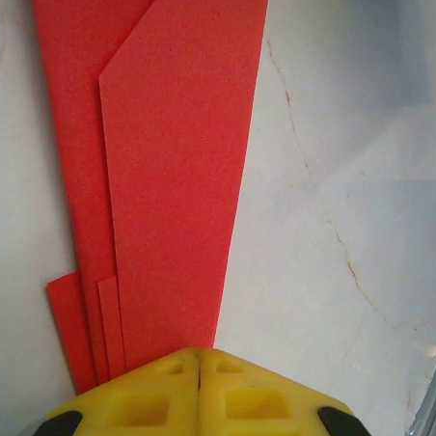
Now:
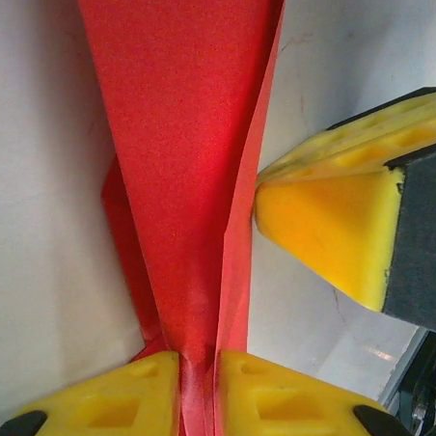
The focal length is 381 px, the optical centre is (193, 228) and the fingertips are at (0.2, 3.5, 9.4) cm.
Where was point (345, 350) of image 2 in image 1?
[375, 336]
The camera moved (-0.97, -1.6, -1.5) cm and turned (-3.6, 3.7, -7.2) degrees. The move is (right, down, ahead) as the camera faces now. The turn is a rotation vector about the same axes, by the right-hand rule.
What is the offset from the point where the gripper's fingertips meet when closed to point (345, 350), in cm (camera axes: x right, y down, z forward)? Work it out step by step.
In image 1: (375, 336)
Lens distortion: small
Corrected for the turn = (375, 336) rotated by (3.6, -3.7, 7.2) degrees = (330, 327)
Parallax in y = 327 - 350 = -23 px
Pixels from centre = 327 - 228 = 99 px
Depth = (focal length * move down - pixels from centre * move ahead) / parallax = (381 * (-1.6) - 99 * (-1.5)) / (-23) = (-609.6 - (-148.5)) / (-23) = -461.1 / (-23) = 20.0 cm
Right of the camera = (x - centre x) * depth / focal length = (345 - 193) * 20.0 / 381 = 8.0 cm
Down from the camera = (y - centre y) * depth / focal length = (350 - 228) * 20.0 / 381 = 6.4 cm
From the fingertips = (right, down, depth) - fingertips = (8.0, 6.4, 20.0) - (0.2, 3.5, 9.4) = (7.8, 2.9, 10.6) cm
Is that point where the fingertips would close? no
